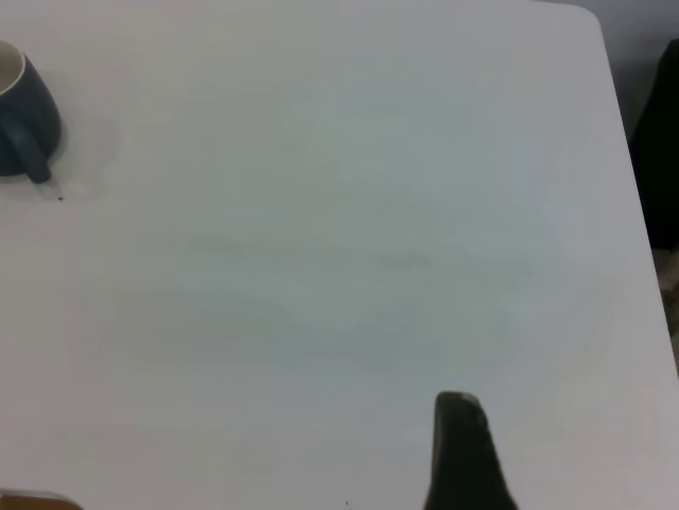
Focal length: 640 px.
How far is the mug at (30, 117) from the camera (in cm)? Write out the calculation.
Physical size: about 9.2 cm
Opposite edges: (30, 64), (30, 179)
Apparent size = 179 - 64 = 115 px
Depth = focal length * physical size / apparent size = 640 * 9.2 / 115 = 51.2 cm
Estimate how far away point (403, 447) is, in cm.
45.7
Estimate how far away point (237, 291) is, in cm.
51.4
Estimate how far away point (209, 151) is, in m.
0.587
